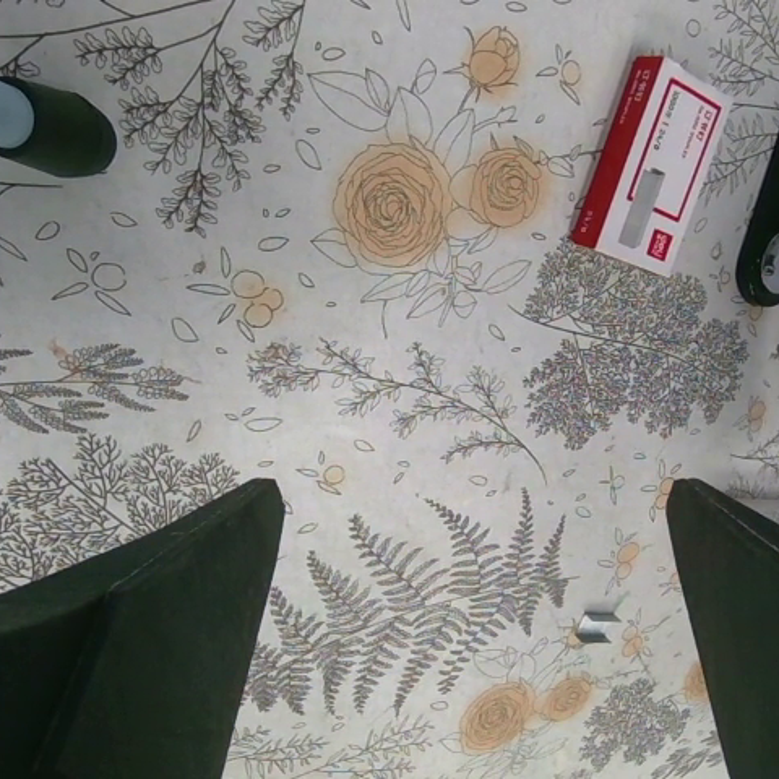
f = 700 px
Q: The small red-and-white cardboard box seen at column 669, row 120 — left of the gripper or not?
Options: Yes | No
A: No
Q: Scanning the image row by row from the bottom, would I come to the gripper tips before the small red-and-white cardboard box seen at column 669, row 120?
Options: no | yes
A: yes
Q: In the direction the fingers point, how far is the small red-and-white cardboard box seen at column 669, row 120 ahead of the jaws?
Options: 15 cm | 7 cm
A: 15 cm
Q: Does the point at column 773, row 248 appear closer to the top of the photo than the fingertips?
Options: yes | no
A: yes
